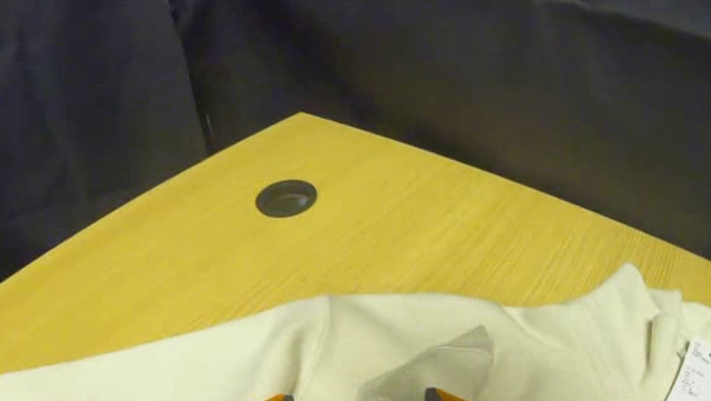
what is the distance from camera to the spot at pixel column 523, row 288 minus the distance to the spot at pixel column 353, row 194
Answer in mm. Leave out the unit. -112
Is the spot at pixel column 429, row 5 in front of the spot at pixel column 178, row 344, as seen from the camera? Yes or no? no
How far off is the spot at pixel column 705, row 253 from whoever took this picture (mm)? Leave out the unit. 260
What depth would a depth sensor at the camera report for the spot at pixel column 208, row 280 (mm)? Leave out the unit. 286
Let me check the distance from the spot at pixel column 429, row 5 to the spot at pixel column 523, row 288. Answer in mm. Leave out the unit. 286
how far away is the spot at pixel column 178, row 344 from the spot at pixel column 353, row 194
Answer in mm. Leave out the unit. 208
